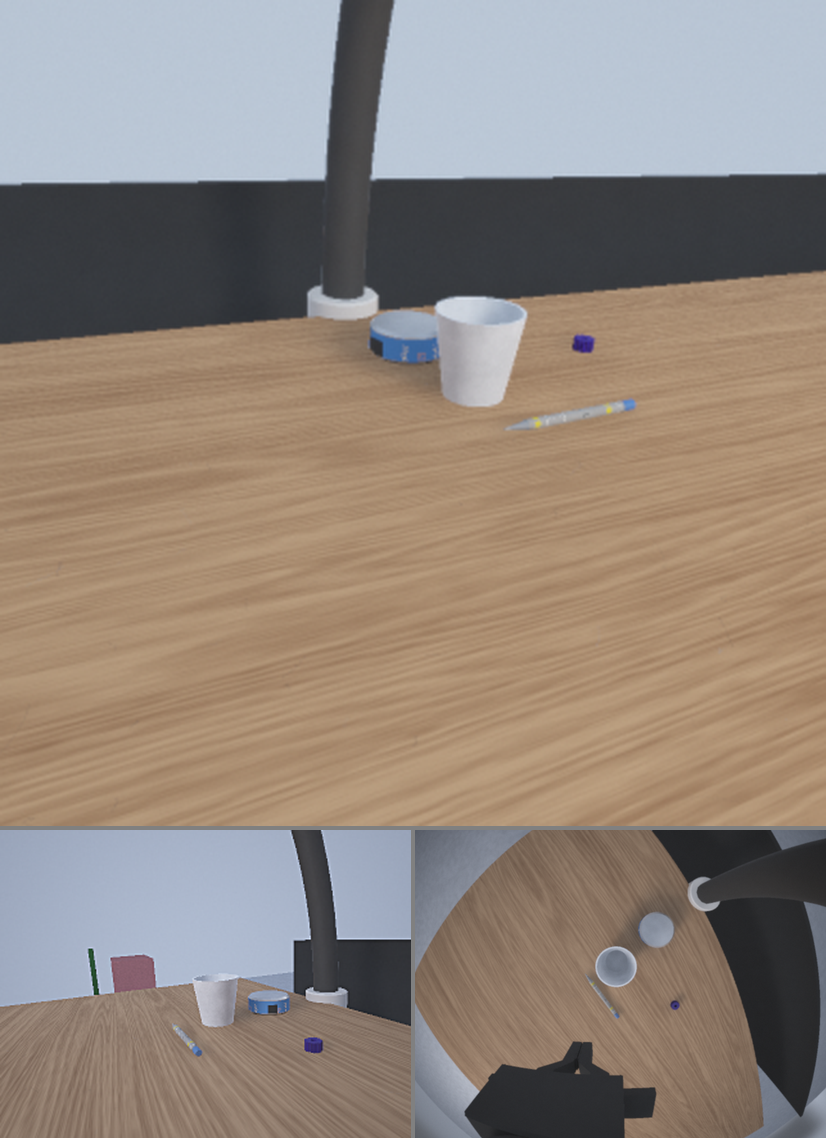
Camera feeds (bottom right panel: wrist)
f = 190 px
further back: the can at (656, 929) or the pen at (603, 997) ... the pen
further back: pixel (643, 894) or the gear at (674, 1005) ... the gear at (674, 1005)
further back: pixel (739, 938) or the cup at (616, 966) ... pixel (739, 938)
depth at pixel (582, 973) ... 49 centimetres
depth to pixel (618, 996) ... 51 centimetres
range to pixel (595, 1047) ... 55 centimetres
